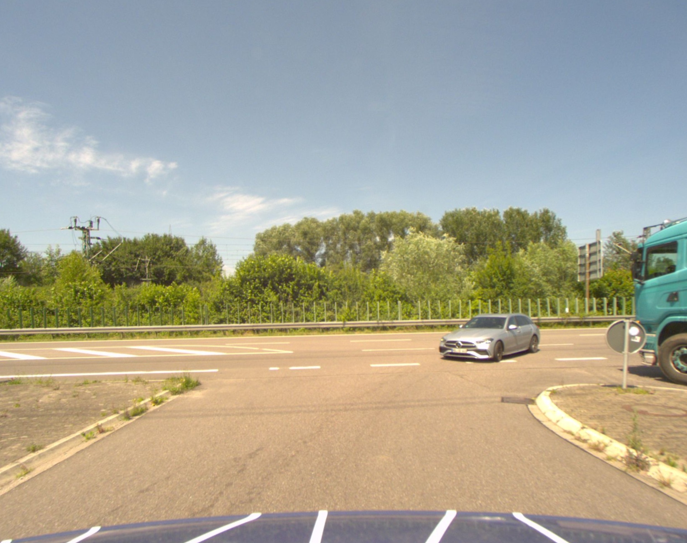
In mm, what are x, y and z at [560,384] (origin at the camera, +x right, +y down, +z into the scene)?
(4905, 2593, 8631)

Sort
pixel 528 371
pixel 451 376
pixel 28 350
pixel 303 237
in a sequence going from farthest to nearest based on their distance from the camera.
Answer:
pixel 303 237 > pixel 28 350 > pixel 528 371 > pixel 451 376

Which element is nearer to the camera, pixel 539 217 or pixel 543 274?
pixel 543 274

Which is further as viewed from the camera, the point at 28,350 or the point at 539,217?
the point at 539,217

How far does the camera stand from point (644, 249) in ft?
30.2

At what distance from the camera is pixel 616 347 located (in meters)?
6.69

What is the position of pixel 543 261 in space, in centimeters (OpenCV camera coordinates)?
(1494, -59, 2967)

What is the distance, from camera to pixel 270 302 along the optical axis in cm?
2526

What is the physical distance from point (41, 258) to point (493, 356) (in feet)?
233

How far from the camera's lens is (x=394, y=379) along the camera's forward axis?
31.3 feet

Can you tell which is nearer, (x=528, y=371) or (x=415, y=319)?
(x=528, y=371)

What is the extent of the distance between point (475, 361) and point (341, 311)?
1395 centimetres

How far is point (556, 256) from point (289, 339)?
78.4 ft

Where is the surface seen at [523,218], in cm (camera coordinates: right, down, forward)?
(3164, -897, 7081)

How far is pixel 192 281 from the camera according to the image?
49.4 m

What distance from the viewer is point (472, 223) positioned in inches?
2687

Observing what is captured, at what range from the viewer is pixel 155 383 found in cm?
941

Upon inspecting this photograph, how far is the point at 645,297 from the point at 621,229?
75296 mm

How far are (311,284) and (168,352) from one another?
1197 centimetres

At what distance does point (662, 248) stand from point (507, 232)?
6494cm

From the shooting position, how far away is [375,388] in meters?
8.30

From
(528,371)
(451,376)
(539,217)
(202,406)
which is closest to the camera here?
(202,406)

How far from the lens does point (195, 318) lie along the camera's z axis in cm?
2472
